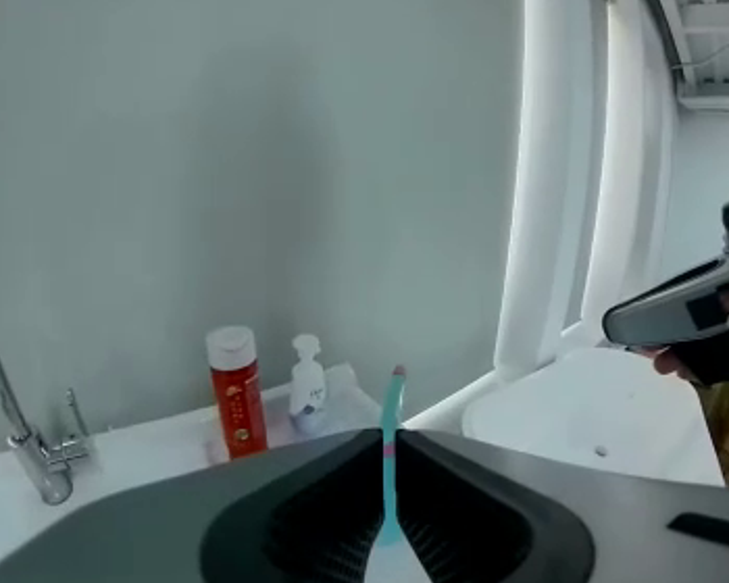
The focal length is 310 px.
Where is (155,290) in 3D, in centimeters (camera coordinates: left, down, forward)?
(37.9, 0.1, 52.4)

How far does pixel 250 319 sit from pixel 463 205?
27.35 inches

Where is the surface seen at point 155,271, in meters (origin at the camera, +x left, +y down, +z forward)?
(0.375, -0.032, 0.516)

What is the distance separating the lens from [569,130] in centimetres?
92.1

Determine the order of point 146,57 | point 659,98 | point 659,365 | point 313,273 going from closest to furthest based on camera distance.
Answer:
point 659,365 < point 146,57 < point 313,273 < point 659,98

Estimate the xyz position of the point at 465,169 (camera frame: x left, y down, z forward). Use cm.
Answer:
(-30.7, -37.6, 89.1)

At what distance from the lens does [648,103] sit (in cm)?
152.1

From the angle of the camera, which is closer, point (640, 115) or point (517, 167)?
point (517, 167)

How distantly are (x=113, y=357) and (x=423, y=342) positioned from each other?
0.803 meters

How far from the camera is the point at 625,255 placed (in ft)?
5.032

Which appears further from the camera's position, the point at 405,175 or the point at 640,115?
the point at 640,115

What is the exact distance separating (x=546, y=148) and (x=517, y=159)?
0.127 m

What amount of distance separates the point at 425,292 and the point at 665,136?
2.801 m

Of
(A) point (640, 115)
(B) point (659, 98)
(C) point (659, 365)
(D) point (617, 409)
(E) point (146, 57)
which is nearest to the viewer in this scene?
(C) point (659, 365)

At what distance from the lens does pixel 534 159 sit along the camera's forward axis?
3.434 feet

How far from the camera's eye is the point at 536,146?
3.378 ft

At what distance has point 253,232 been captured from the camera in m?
0.600

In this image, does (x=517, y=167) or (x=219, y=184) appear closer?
(x=219, y=184)

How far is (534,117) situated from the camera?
101.0 centimetres

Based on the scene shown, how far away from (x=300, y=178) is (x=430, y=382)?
0.778 meters

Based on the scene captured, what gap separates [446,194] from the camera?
0.871 metres

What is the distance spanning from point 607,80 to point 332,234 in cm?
204.8

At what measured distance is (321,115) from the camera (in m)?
0.609
